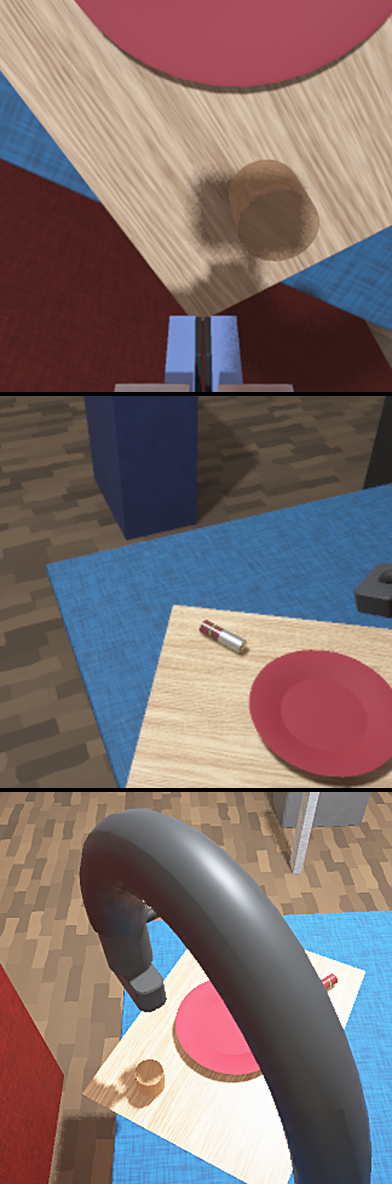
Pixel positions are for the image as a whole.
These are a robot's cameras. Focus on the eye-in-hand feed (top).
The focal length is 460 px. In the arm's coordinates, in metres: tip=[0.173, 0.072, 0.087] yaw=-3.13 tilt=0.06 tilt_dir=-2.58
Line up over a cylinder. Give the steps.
Cylinder: at (273, 211)
Spot straight below the gripper: (188, 154)
Gap right in the image ≈ 0.043 m
Gap up in the image ≈ -0.016 m
Image right, in the arm's axes = (cos(yaw), sin(yaw)) = (cos(-3.13), sin(-3.13)) = (-1.000, -0.012)
Image up, in the arm's axes = (-sin(yaw), cos(yaw)) = (0.012, -1.000)
Move = gap right * image right + gap up * image up = 0.043 * (-1.000, -0.012) + (-0.016) * (0.012, -1.000) = (-0.043, 0.015) m
Target = tip + move = (0.173, 0.072) + (-0.043, 0.015) = (0.130, 0.087) m
Distance to move = sqrt((-0.043)^2 + 0.015^2) = 0.046 m
Lined up already (within 0.02 m)? 0.046 >= 0.02, so no
